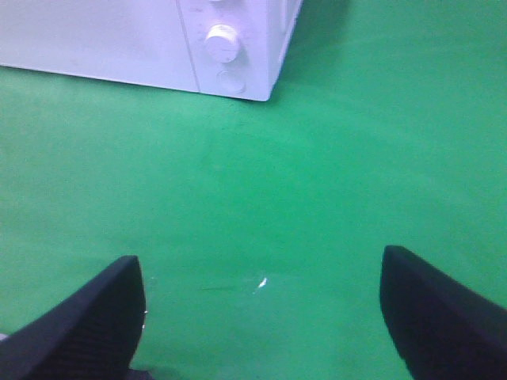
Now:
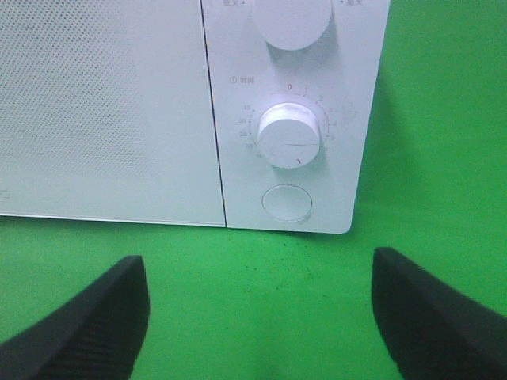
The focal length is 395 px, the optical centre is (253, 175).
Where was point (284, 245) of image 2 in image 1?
[232, 105]
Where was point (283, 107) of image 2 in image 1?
[218, 27]
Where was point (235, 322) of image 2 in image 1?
[196, 143]
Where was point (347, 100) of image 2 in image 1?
[253, 26]
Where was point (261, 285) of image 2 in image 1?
[214, 126]
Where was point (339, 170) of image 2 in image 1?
[256, 64]
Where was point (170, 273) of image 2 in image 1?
[165, 115]
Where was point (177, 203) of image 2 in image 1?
[170, 75]
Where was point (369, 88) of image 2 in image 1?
[263, 20]
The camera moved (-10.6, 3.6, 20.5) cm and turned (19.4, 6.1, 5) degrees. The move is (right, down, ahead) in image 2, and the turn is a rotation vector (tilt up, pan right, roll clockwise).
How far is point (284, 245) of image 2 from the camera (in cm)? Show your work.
In image 1: (232, 105)
Lens distortion: small
With the camera's turn undone = (232, 105) rotated by (-19.4, -6.1, -5) degrees = (189, 244)
Shift in x = 189 − 284 = -95 px
Pixels from centre = 189 − 253 = -64 px
Depth = (focal length × move right − pixels from centre × move ahead) ÷ shift = (395 × (-10.6) − (-64) × 20.5) ÷ (-95) = (-4187 − (-1312)) ÷ (-95) = -2875 ÷ (-95) = 30.3 cm
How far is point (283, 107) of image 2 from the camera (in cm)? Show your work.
In image 1: (218, 27)
Lens distortion: small
With the camera's turn undone = (218, 27) rotated by (-19.4, -6.1, -5) degrees = (172, 171)
Shift in x = 172 − 283 = -111 px
Pixels from centre = 172 − 253 = -81 px
Depth = (focal length × move right − pixels from centre × move ahead) ÷ shift = (395 × (-10.6) − (-81) × 20.5) ÷ (-111) = (-4187 − (-1660.5)) ÷ (-111) = -2526.5 ÷ (-111) = 22.8 cm
